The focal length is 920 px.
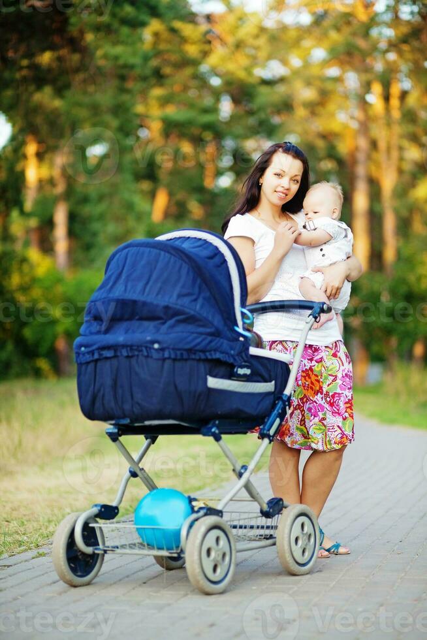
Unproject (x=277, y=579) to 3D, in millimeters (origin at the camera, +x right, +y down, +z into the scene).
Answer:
(305, 1231, 4375)

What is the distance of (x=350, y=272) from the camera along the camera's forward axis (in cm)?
490

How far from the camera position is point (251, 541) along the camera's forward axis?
451 cm

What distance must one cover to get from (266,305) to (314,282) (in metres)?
0.30

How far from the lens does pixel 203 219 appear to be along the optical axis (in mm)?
34531

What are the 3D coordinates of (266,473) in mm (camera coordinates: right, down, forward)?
(508, 1467, 8797)

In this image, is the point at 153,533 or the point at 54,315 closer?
the point at 153,533

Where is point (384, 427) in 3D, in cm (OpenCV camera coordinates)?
(258, 162, 1390)

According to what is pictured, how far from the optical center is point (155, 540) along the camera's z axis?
4.06 m

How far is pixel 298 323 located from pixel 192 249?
2.93 ft

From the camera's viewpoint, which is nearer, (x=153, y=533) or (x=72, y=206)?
(x=153, y=533)

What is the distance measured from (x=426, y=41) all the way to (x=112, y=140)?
21.8 ft

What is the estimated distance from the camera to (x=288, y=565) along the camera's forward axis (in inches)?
171

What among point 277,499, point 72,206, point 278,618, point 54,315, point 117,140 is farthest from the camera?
point 72,206

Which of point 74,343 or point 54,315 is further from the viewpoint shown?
point 54,315

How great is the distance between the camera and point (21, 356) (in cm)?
2608

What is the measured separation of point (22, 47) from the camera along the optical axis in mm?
12078

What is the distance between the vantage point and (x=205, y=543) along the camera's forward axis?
386 cm

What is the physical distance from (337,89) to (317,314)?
2266 cm

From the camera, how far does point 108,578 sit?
14.6 ft

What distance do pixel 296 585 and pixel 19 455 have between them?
587 cm

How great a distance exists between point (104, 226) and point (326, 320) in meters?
21.8

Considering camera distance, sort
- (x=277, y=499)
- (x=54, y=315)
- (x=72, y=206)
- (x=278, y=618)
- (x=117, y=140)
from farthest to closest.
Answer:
1. (x=72, y=206)
2. (x=54, y=315)
3. (x=117, y=140)
4. (x=277, y=499)
5. (x=278, y=618)
